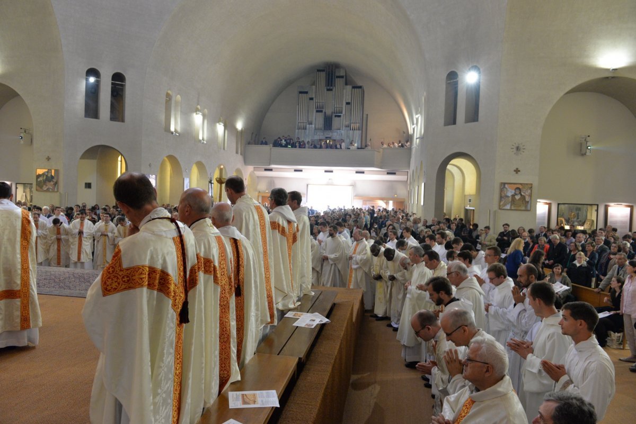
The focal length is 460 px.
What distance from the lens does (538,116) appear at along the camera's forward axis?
15.2m

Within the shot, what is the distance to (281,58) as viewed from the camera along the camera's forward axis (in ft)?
96.2

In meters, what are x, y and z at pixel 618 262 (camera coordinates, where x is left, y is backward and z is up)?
(-5.16, -7.96, -0.87)

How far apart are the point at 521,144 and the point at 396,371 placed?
37.2 feet

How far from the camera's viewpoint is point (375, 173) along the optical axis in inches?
1324

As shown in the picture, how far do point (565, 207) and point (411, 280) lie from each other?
511 inches

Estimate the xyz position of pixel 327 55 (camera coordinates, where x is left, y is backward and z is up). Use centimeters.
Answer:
(-63, -3145, 1061)

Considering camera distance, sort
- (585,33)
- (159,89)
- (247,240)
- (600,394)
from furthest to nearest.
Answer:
(159,89)
(585,33)
(247,240)
(600,394)

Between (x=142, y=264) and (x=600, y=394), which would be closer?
(x=142, y=264)

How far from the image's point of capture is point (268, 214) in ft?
20.7

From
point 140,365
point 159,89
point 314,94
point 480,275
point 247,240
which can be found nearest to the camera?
point 140,365

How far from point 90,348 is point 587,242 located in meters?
10.0

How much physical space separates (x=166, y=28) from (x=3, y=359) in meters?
17.1

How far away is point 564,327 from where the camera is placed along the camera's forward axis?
11.4ft

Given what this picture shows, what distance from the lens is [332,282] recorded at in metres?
10.6

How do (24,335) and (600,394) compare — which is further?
(24,335)

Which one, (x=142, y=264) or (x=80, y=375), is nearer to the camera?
(x=142, y=264)

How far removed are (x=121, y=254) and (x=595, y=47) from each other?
16672 mm

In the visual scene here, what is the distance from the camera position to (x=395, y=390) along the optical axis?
5.90m

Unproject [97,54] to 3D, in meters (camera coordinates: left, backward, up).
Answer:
(8.67, -18.22, 6.19)

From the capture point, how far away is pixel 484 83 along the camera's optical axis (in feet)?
52.3

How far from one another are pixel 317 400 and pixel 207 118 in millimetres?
22957

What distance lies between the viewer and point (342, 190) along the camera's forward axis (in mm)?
35250
